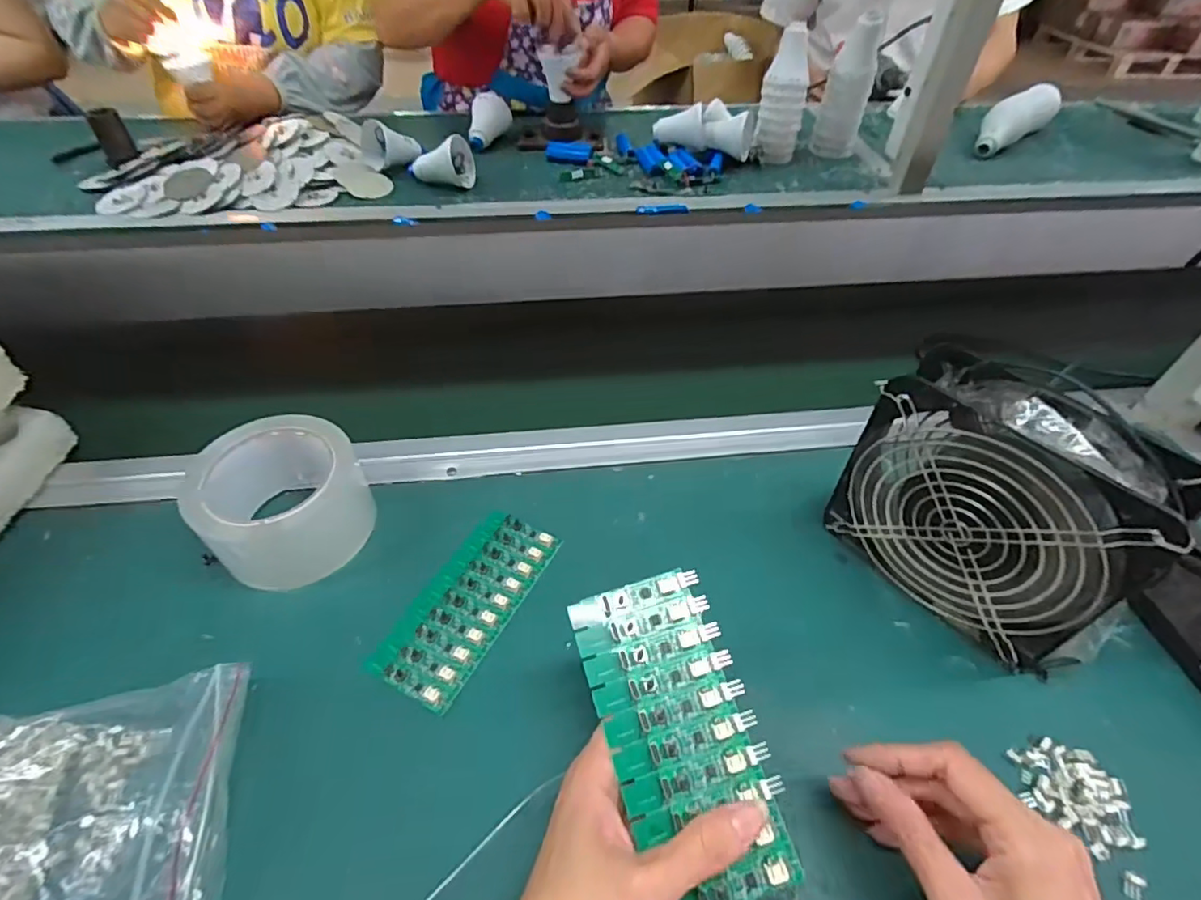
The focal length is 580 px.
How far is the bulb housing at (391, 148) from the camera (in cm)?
85.0
